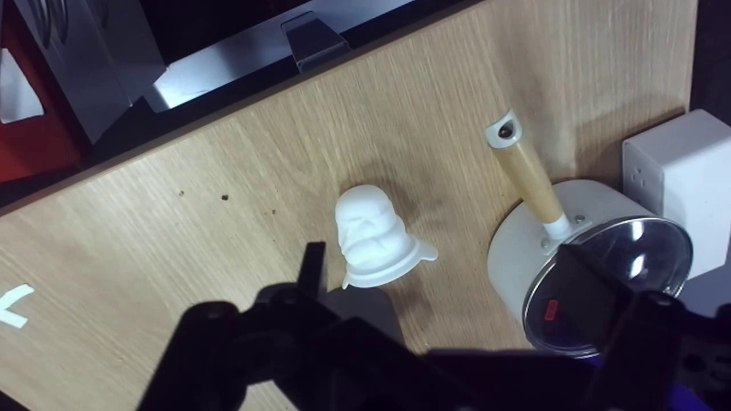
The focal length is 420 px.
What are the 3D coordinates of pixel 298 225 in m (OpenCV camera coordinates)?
(-0.061, 0.017, 0.384)

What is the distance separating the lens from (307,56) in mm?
609

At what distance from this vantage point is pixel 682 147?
1.262 ft

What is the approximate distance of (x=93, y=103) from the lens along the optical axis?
61.0 cm

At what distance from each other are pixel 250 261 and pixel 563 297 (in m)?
0.300

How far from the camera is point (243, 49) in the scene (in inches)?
40.67

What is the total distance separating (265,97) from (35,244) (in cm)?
23.3

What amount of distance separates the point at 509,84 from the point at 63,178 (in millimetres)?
544

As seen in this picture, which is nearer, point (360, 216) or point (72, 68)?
point (360, 216)

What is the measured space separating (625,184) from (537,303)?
17.0cm

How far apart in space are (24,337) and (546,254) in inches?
19.21

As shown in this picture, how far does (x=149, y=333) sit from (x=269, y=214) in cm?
17.9

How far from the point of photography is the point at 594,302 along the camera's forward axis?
134mm

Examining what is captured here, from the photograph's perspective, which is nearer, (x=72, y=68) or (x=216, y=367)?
(x=216, y=367)

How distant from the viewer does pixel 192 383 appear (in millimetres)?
84

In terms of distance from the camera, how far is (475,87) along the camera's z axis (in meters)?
0.352

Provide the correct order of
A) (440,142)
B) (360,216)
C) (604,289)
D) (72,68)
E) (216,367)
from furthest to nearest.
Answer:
1. (72,68)
2. (440,142)
3. (360,216)
4. (604,289)
5. (216,367)

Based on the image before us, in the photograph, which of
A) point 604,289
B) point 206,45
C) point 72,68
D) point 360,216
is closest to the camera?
point 604,289

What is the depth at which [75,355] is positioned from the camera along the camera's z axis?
0.415 meters

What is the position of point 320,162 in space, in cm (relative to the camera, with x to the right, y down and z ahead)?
(-3.9, -3.8, 35.7)

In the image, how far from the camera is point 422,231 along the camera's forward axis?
41.7 centimetres

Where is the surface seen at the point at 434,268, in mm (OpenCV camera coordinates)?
(74, 65, 446)

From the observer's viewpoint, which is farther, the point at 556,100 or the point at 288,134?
the point at 556,100
